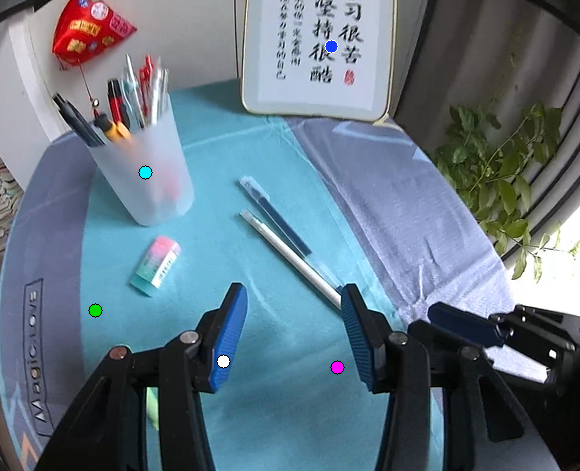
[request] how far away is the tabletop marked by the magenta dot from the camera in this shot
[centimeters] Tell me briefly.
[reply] Depth: 14.7 cm.
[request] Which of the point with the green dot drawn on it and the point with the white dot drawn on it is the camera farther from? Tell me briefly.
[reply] It would be the point with the green dot drawn on it.
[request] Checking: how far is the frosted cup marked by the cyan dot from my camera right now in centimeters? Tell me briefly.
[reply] That's 15.4 cm.
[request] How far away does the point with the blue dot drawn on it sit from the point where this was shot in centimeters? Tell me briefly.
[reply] 23.9 cm.
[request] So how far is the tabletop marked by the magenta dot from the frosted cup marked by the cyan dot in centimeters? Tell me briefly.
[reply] approx 18.8 cm
